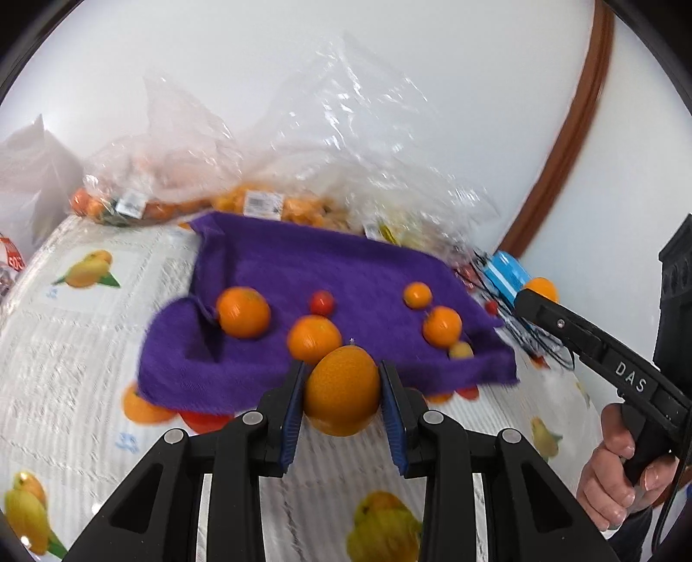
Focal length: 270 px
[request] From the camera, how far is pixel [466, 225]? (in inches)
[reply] About 14.2 in from the camera.
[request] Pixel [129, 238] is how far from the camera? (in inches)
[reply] 9.1 in.
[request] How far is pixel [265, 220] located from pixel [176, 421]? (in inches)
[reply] About 9.2 in.
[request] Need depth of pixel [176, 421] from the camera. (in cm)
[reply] 13.3 cm or so.
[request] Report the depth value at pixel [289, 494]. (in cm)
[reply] Looks like 12.7 cm.
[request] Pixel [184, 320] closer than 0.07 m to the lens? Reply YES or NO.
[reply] NO
